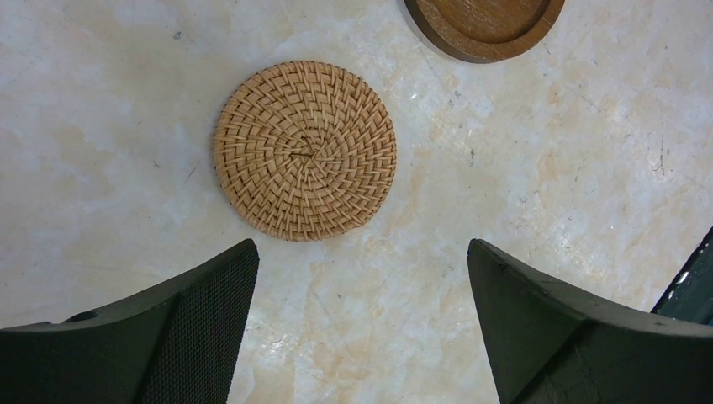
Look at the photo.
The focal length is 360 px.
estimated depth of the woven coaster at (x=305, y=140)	195 mm
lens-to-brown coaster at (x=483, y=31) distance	210 mm
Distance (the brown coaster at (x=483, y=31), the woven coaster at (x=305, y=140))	122 mm
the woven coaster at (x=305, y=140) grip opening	98 mm
